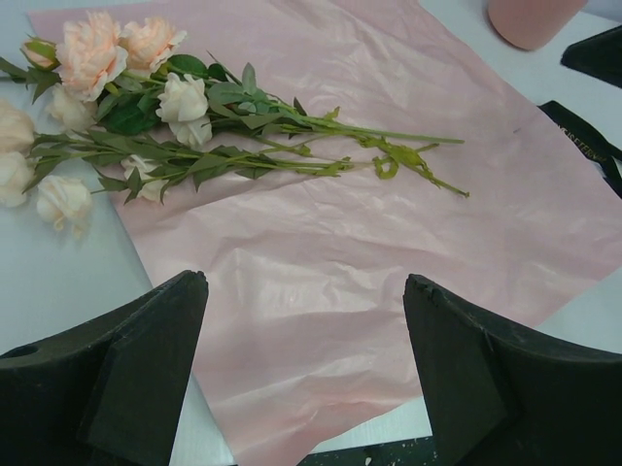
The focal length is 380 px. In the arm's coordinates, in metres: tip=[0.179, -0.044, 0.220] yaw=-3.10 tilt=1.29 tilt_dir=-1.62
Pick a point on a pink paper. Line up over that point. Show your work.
Pink paper: at (307, 259)
Spot straight below the gripper: (237, 344)
Error right in the picture ≈ 0.062 m
Error up in the picture ≈ 0.081 m
Picture right, in the arm's axes = (cos(yaw), sin(yaw)) = (cos(-3.10), sin(-3.10)) = (-0.999, -0.042)
Picture up, in the arm's axes = (-sin(yaw), cos(yaw)) = (0.042, -0.999)
Move = error right · picture right + error up · picture up = 0.062 · (-0.999, -0.042) + 0.081 · (0.042, -0.999) = (-0.059, -0.084) m
Goal = tip + move = (0.179, -0.044) + (-0.059, -0.084) = (0.120, -0.128) m
Distance to move = √((-0.059)² + (-0.084)²) = 0.103 m
Lined up before the move (within 0.02 m)? 0.103 ≥ 0.02, so no
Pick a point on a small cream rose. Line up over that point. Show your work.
Small cream rose: at (16, 172)
Spot straight below the gripper: (237, 344)
Error right in the picture ≈ -0.183 m
Error up in the picture ≈ 0.119 m
Picture right, in the arm's axes = (cos(yaw), sin(yaw)) = (cos(-3.10), sin(-3.10)) = (-0.999, -0.042)
Picture up, in the arm's axes = (-sin(yaw), cos(yaw)) = (0.042, -0.999)
Move = error right · picture right + error up · picture up = -0.183 · (-0.999, -0.042) + 0.119 · (0.042, -0.999) = (0.188, -0.111) m
Goal = tip + move = (0.179, -0.044) + (0.188, -0.111) = (0.367, -0.155) m
Distance to move = √(0.188² + (-0.111)²) = 0.218 m
Lined up before the move (within 0.02 m)? 0.218 ≥ 0.02, so no
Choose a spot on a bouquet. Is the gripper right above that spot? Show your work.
Bouquet: at (120, 83)
Spot straight below the gripper: (237, 344)
Error right in the picture ≈ -0.121 m
Error up in the picture ≈ 0.208 m
Picture right, in the arm's axes = (cos(yaw), sin(yaw)) = (cos(-3.10), sin(-3.10)) = (-0.999, -0.042)
Picture up, in the arm's axes = (-sin(yaw), cos(yaw)) = (0.042, -0.999)
Move = error right · picture right + error up · picture up = -0.121 · (-0.999, -0.042) + 0.208 · (0.042, -0.999) = (0.130, -0.203) m
Goal = tip + move = (0.179, -0.044) + (0.130, -0.203) = (0.309, -0.247) m
Distance to move = √(0.130² + (-0.203)²) = 0.241 m
Lined up (within 0.02 m)? 0.241 ≥ 0.02, so no
